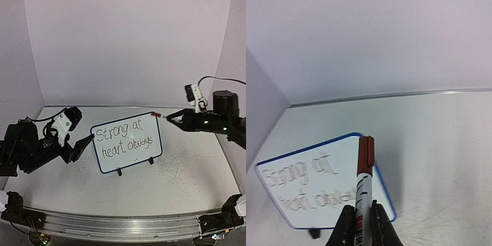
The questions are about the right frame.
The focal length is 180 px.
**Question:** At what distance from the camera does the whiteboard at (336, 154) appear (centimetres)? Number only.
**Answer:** 30.4

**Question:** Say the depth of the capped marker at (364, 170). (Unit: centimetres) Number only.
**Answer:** 11.7

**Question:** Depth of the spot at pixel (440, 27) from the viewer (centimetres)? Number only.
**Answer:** 41.1

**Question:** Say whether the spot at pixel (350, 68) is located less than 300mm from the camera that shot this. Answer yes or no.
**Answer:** no

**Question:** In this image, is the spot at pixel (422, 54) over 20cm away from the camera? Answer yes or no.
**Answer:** yes

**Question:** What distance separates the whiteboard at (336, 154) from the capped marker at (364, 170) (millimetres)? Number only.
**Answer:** 196

